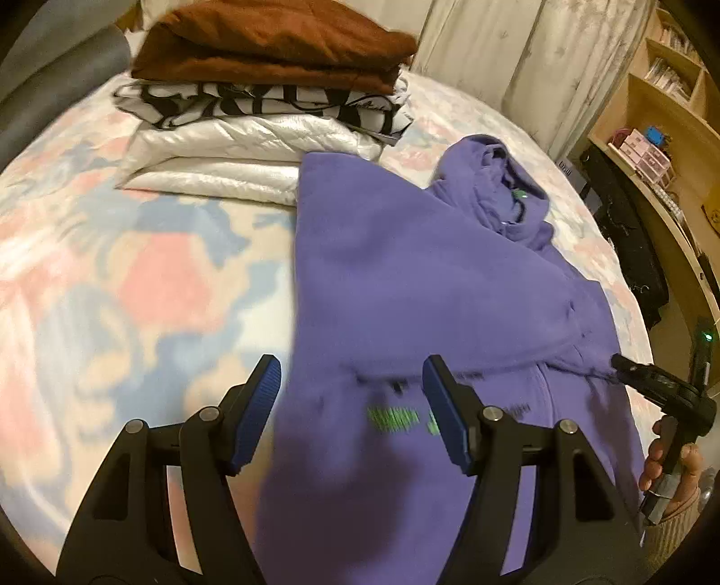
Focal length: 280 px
(1) Calculate the distance from pixel x=124, y=279 to pixel x=222, y=213. I need it in cm. Answer in a sentence.
Solution: Going straight from pixel x=124, y=279 to pixel x=222, y=213 covers 10.2 centimeters.
(2) Does the camera see pixel x=466, y=186 from a shorter distance than pixel x=374, y=106?
Solution: No.
(3) What's the camera's distance to pixel x=202, y=114, in cm? Answer in a sentence.
Solution: Looking through the camera, pixel x=202, y=114 is about 18.3 centimeters away.
